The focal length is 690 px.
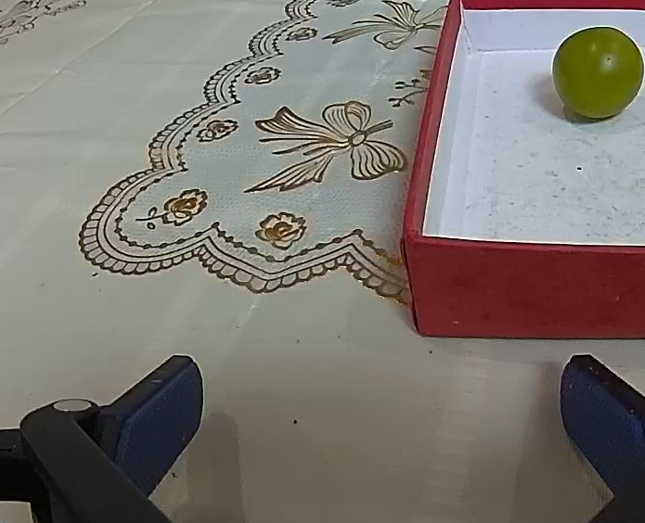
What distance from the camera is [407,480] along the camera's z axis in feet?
0.491

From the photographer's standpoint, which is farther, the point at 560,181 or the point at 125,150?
the point at 125,150

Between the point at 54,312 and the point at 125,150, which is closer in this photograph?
the point at 54,312

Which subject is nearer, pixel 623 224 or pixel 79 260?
pixel 623 224

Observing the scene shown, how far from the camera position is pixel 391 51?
0.325 meters

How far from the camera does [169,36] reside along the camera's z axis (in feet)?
1.296

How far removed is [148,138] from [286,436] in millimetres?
178

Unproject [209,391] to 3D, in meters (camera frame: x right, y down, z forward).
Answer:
(-0.030, 0.035, 0.181)

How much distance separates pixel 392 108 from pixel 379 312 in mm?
117

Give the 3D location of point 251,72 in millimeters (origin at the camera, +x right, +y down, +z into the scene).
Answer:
(-36, -92, 333)

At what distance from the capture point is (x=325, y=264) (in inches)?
8.36

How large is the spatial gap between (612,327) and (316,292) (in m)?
0.085

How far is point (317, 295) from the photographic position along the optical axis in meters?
0.203

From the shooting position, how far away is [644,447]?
9.4 centimetres

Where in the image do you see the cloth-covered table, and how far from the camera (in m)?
(109, 159), 0.290 m

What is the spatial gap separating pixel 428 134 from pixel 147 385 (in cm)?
11.4

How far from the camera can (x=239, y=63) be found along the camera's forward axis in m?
0.346

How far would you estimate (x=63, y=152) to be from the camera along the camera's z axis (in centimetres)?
30.4
